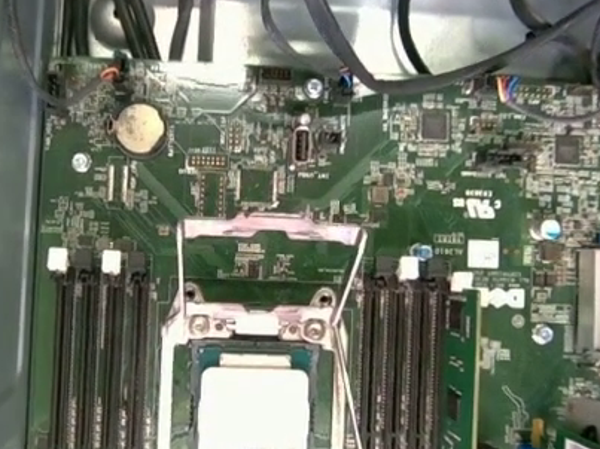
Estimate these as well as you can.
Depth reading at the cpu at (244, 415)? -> about 9.0 in
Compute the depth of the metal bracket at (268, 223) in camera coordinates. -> about 9.6 in
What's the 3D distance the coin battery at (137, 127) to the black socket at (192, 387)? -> about 4.2 in
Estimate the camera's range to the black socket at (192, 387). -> about 9.1 in
